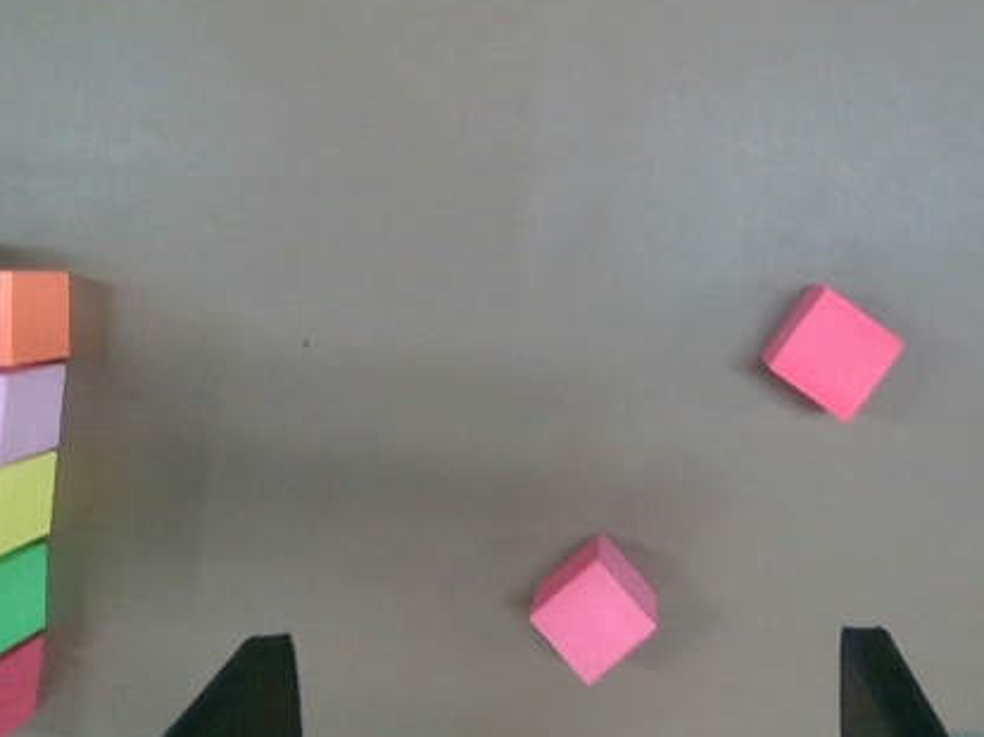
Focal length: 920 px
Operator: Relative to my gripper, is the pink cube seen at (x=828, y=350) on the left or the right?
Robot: right
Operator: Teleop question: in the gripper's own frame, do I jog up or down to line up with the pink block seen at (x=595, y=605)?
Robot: Go down.
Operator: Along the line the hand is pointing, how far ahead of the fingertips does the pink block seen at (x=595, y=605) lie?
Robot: 40.0 cm.
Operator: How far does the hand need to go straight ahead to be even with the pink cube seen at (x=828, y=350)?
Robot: Estimated 40.3 cm.
